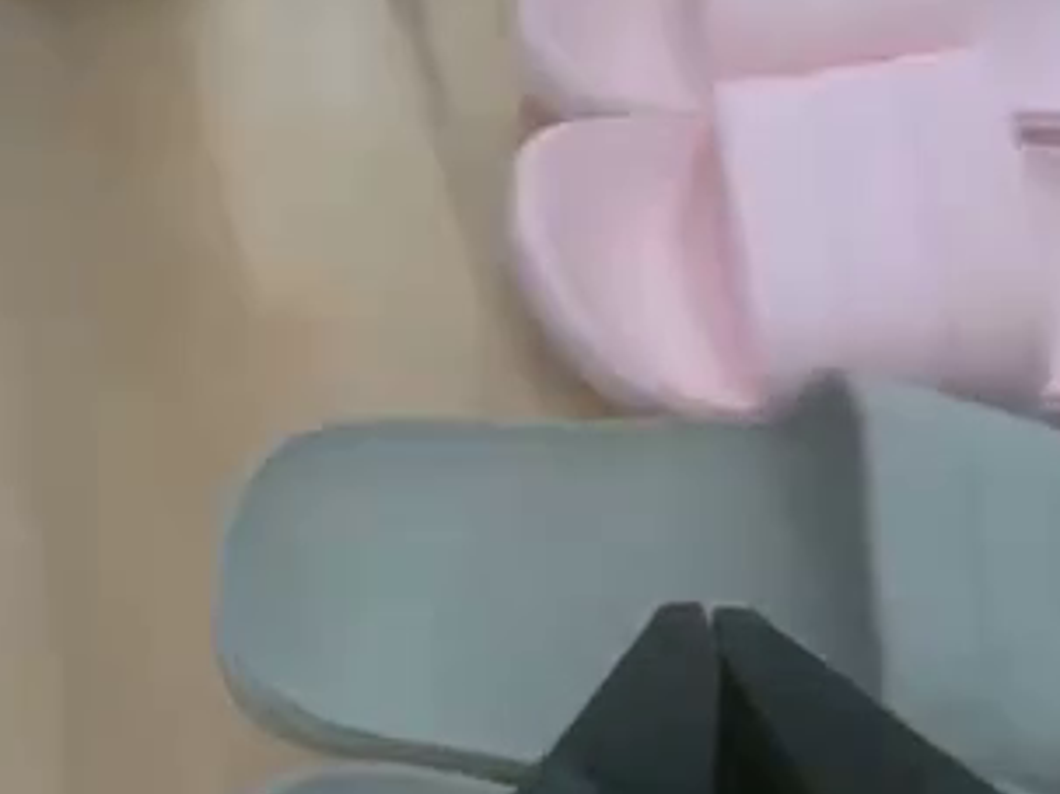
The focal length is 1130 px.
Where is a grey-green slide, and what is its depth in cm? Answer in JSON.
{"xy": [456, 554], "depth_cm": 24.8}
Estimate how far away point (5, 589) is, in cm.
40.7
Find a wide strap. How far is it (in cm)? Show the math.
Pixel: (886, 250)
Edges: (737, 262), (1032, 222)
Span in pixels = sqrt((1032 - 737)^2 + (262 - 222)^2) = 298 px
True span ≈ 7.0 cm
Depth = focal length * true span / span in pixels = 1130 * 7.0 / 298 = 26.5 cm
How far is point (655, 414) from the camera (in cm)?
28.8
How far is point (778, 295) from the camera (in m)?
0.27
